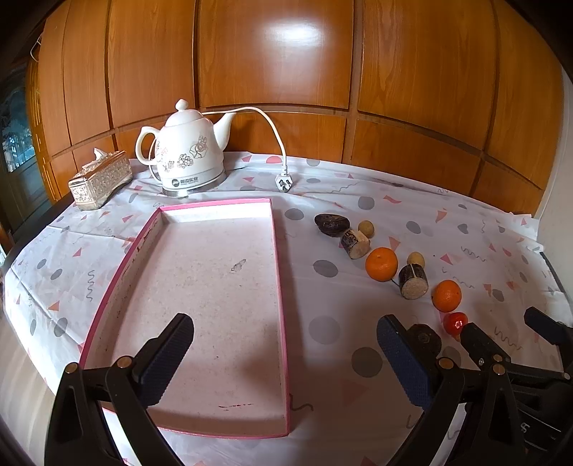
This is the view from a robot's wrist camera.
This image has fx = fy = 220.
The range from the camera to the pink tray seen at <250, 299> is 219 mm.
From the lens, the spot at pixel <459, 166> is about 405 mm away.
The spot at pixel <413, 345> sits 73 mm from the camera.
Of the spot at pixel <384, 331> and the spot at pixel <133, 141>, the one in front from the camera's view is the spot at pixel <384, 331>.
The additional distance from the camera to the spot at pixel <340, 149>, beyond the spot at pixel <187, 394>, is 331 mm.
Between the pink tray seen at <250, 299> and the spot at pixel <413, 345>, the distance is 170 mm.
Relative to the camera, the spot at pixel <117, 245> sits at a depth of 286 mm.
